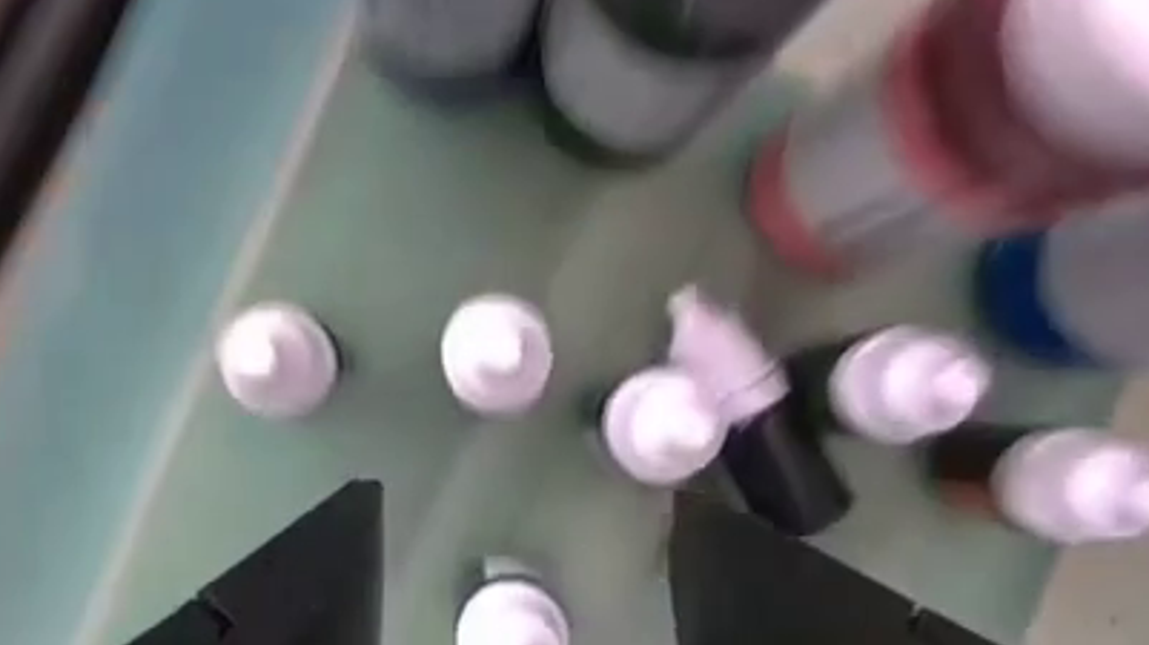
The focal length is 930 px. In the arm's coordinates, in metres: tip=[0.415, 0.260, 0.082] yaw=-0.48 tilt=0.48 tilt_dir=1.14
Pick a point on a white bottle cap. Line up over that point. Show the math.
White bottle cap: at (494, 339)
Going straight down, the gripper lands at: (524, 519)
Offset right in the picture ≈ -0.006 m
Offset up in the picture ≈ 0.027 m
Picture right, in the arm's axes = (cos(yaw), sin(yaw)) = (cos(-0.48), sin(-0.48)) = (0.887, -0.462)
Picture up, in the arm's axes = (-sin(yaw), cos(yaw)) = (0.462, 0.887)
Move = offset right · picture right + offset up · picture up = -0.006 · (0.887, -0.462) + 0.027 · (0.462, 0.887) = (0.007, 0.027) m
Target = tip + move = (0.415, 0.260) + (0.007, 0.027) = (0.422, 0.287) m
Length of the move = √(0.007² + 0.027²) = 0.028 m
Lined up before moving (within 0.02 m)? 0.028 ≥ 0.02, so no
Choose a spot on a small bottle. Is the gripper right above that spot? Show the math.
Small bottle: at (1073, 483)
Going straight down, the gripper lands at: (524, 519)
Offset right in the picture ≈ 0.084 m
Offset up in the picture ≈ 0.006 m
Picture right, in the arm's axes = (cos(yaw), sin(yaw)) = (cos(-0.48), sin(-0.48)) = (0.887, -0.462)
Picture up, in the arm's axes = (-sin(yaw), cos(yaw)) = (0.462, 0.887)
Move = offset right · picture right + offset up · picture up = 0.084 · (0.887, -0.462) + 0.006 · (0.462, 0.887) = (0.077, -0.033) m
Target = tip + move = (0.415, 0.260) + (0.077, -0.033) = (0.492, 0.227) m
Length of the move = √(0.077² + (-0.033)²) = 0.084 m
Lined up (within 0.02 m)? 0.084 ≥ 0.02, so no
